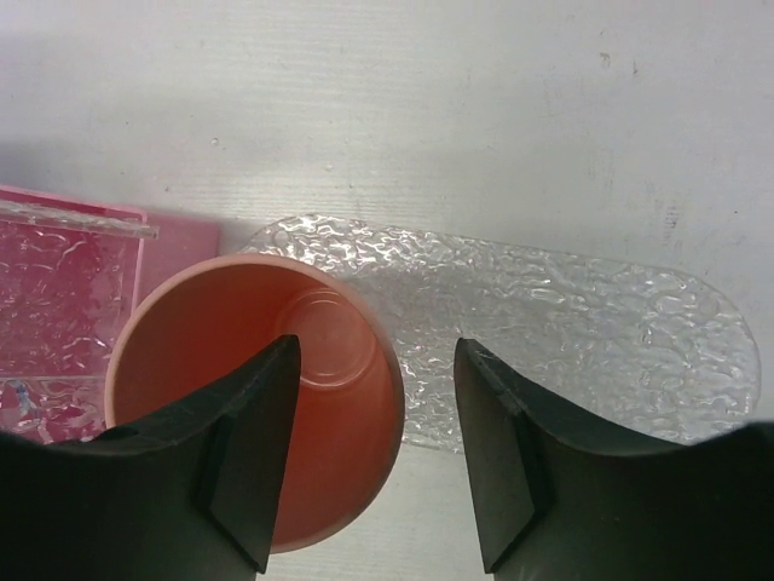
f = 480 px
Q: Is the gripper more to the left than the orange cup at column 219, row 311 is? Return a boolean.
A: False
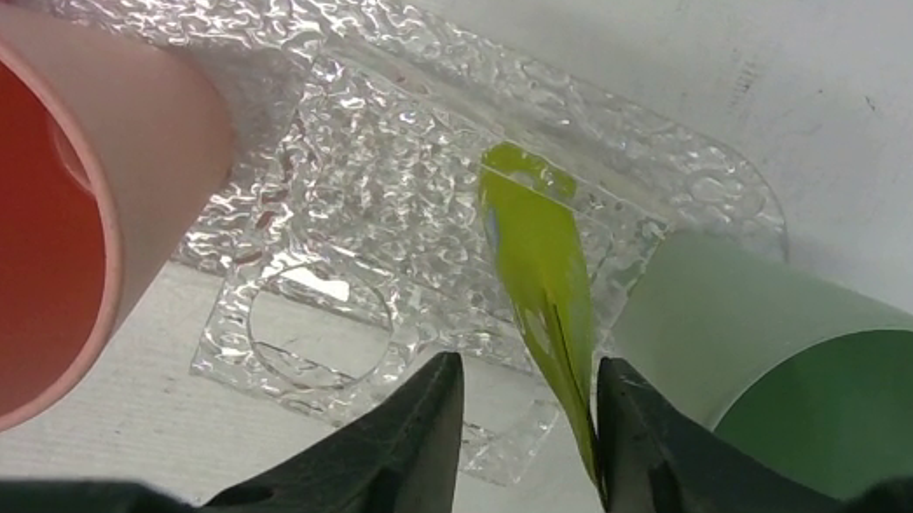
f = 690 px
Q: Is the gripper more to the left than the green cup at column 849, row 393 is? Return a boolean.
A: True
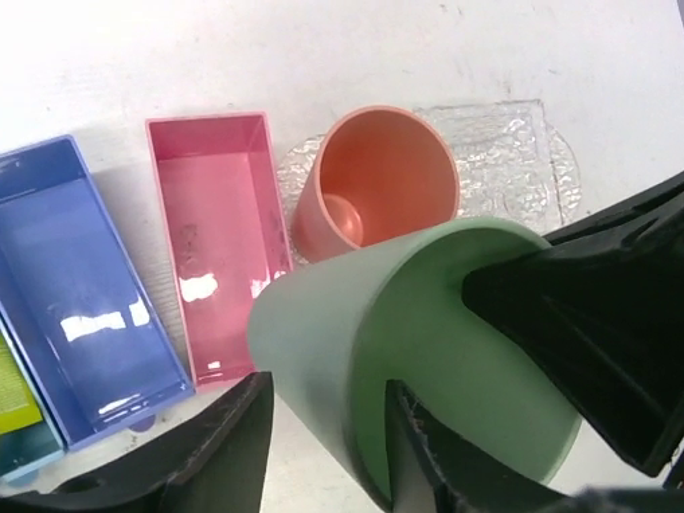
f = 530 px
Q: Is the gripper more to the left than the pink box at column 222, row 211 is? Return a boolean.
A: False
